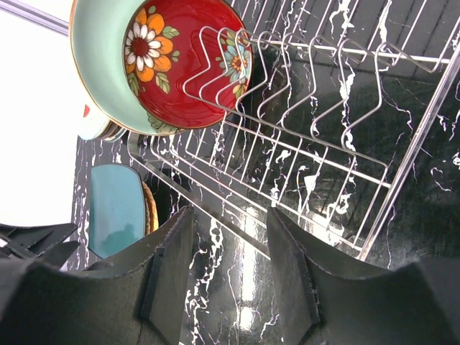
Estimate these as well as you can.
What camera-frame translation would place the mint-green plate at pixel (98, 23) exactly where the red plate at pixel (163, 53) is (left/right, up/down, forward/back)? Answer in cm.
Right 5.5 centimeters, down 1.1 centimeters, forward 4.6 centimeters
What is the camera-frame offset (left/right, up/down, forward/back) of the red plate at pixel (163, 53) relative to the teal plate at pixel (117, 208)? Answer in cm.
Right 12.8 centimeters, up 20.2 centimeters, back 18.1 centimeters
